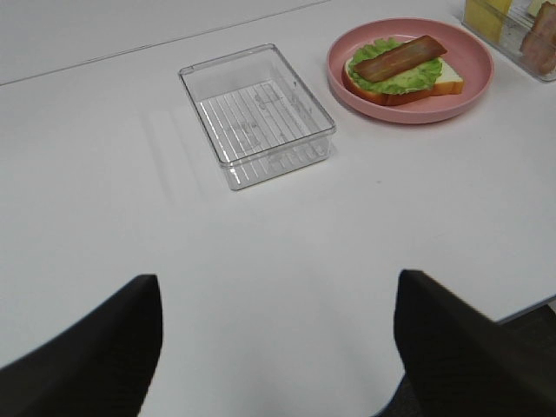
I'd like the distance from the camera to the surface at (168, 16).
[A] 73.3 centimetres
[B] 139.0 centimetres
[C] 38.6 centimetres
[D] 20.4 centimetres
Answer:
A
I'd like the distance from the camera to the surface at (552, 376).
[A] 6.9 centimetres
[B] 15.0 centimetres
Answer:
A
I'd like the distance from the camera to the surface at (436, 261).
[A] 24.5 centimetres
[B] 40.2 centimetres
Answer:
B
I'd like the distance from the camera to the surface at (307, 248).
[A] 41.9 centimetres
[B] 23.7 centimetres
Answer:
A
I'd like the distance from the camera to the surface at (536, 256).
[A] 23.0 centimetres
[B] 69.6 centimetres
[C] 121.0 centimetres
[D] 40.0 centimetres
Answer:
D
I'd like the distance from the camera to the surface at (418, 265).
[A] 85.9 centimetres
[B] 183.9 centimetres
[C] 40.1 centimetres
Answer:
C
